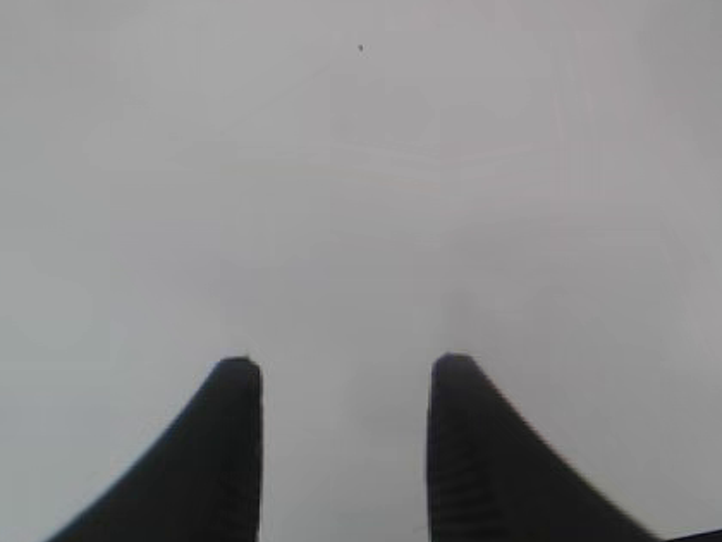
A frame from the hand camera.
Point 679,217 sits 35.1 cm from the camera.
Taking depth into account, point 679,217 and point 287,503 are 20.5 cm apart.
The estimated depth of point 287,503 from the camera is 37.8 cm.
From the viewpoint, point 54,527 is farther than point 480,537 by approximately 29.0 cm.
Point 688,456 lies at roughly 37.4 cm from the camera.
